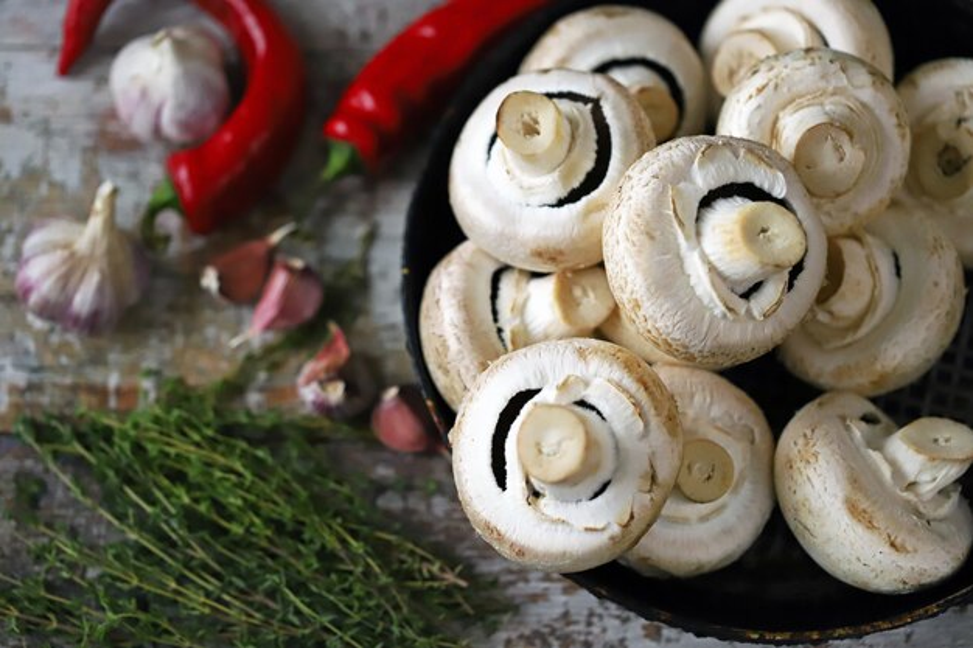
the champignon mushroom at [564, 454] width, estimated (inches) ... 2
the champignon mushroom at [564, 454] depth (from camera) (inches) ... 16
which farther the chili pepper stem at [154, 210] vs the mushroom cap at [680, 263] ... chili pepper stem
